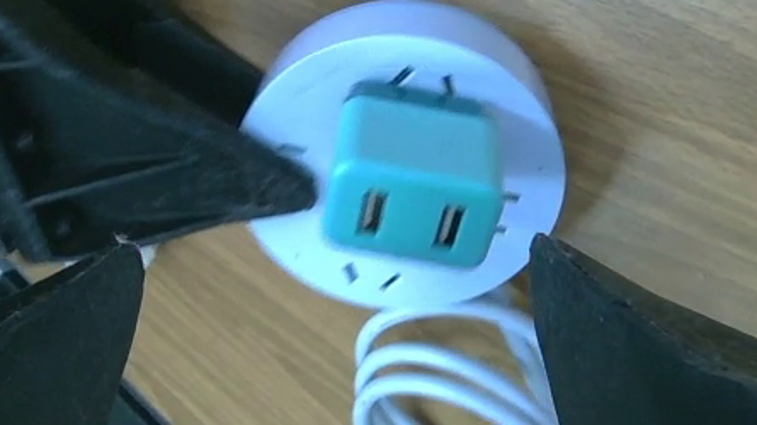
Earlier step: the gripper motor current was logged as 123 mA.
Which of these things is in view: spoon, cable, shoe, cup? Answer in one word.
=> Cable
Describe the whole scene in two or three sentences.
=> A round white power strip sits on a wood-grain surface with a teal two-port USB charger plugged into its top. A white cord lies coiled beside it. Dark gripper parts show at the left and at the lower corners of the view.
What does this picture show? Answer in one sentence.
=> A teal USB charger is plugged into a round white power strip on a wooden surface, with a black gripper around it.
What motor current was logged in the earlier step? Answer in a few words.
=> 123 mA
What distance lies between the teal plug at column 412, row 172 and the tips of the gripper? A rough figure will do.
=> 26 mm
